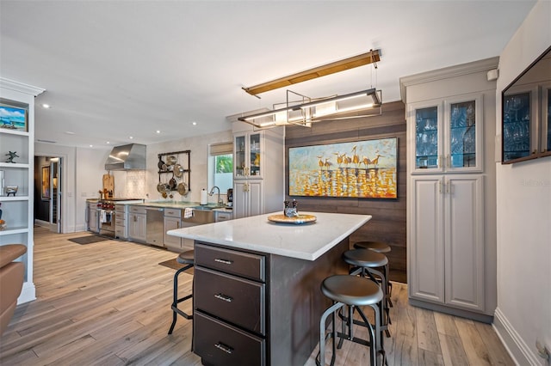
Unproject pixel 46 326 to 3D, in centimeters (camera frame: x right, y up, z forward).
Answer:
(-204, -128, 218)

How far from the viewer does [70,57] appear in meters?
2.13

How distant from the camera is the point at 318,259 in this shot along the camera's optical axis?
6.32 ft

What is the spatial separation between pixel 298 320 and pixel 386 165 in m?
2.33

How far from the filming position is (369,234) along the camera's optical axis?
3.31m

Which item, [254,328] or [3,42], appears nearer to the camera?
[254,328]

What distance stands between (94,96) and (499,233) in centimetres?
461

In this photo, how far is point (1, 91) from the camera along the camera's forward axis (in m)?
2.56

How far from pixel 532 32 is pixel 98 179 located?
876 centimetres

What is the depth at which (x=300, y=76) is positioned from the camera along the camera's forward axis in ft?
8.03

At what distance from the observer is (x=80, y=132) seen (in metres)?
5.01

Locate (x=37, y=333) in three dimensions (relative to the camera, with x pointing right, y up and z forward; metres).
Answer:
(-2.01, -1.28, 2.06)

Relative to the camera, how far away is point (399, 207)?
124 inches

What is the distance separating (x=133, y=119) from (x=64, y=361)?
11.4ft

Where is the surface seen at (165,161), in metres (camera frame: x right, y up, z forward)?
(-2.70, 0.52, 6.00)

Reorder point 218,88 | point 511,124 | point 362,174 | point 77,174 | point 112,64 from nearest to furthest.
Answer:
point 511,124 < point 112,64 < point 218,88 < point 362,174 < point 77,174

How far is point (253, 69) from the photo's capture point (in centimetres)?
236

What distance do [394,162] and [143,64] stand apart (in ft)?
9.92

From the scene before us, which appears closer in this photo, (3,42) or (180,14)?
(180,14)

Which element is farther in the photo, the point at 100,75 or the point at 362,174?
the point at 362,174

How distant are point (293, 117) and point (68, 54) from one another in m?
2.00

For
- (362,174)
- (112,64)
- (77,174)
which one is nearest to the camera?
(112,64)

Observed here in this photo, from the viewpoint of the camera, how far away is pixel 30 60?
7.09 feet
